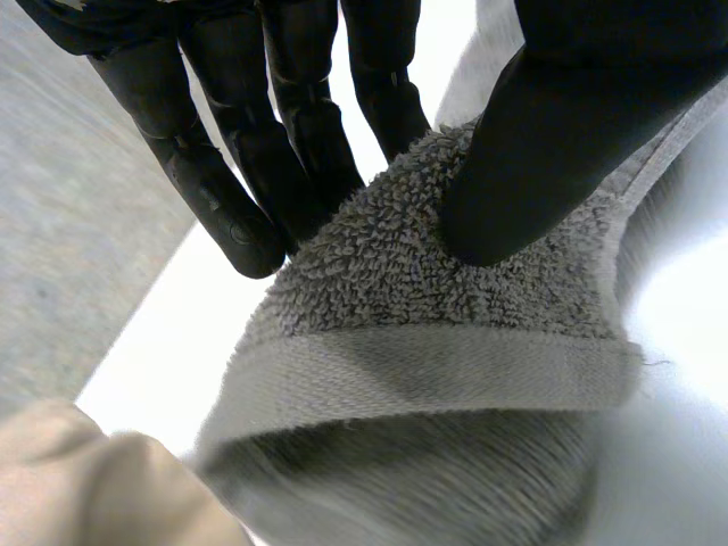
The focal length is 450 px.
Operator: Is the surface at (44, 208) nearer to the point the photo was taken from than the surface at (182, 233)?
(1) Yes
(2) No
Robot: (1) Yes
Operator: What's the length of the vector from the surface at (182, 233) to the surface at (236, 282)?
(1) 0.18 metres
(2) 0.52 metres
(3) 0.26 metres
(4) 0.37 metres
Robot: (1) 0.18 metres
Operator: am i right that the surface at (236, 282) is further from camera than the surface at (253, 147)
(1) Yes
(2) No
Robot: (1) Yes
